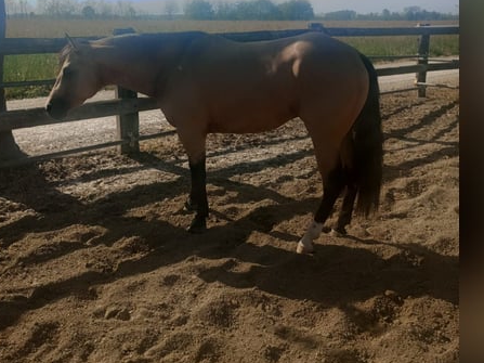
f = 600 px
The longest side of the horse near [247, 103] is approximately 2.35 m.
